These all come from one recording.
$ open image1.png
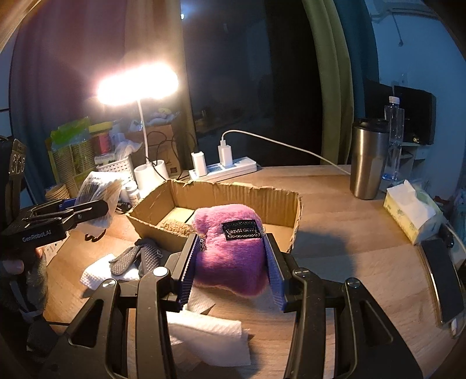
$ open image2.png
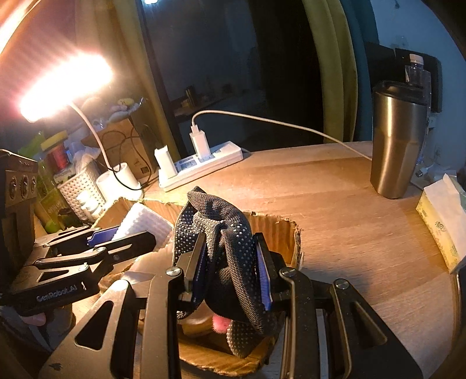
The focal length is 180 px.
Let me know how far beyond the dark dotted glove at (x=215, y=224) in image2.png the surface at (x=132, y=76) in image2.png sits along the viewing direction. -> 10.1in
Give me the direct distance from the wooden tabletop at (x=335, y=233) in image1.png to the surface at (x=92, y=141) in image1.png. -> 23.5in
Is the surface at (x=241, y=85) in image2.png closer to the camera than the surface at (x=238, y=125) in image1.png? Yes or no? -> yes
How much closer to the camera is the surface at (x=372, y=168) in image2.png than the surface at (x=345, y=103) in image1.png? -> 19.4in
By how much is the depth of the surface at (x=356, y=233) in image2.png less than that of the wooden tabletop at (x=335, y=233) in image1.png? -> 3.0in
